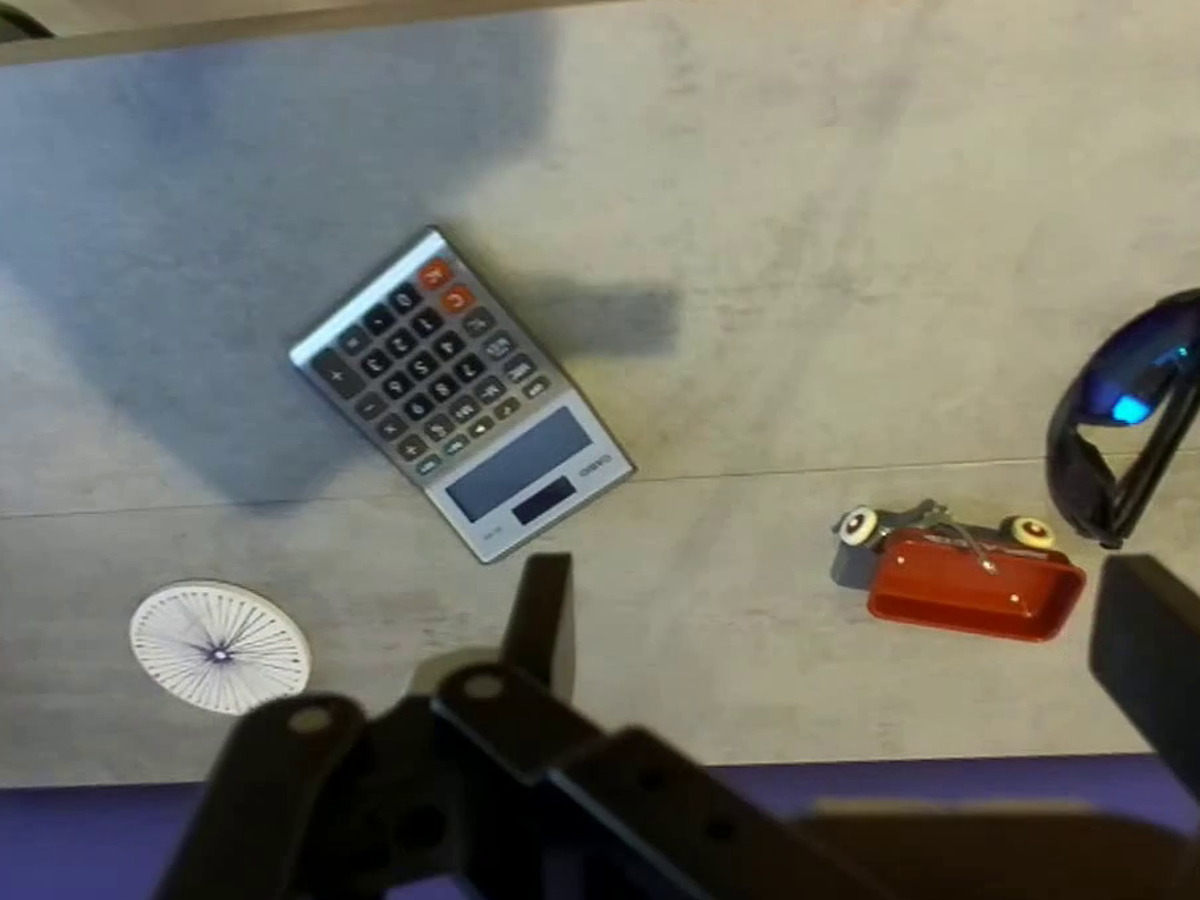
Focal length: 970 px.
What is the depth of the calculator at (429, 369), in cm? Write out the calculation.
Physical size ≈ 14.3 cm
Edge pixels: (359, 289), (560, 517)
Size in the image = √((560 - 359)² + (517 - 289)²) = 304 px
Depth = focal length · physical size / size in the image = 970 · 14.3 / 304 = 45.6 cm
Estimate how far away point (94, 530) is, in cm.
53.5
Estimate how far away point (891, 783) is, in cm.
61.9
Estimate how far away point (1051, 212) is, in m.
0.409
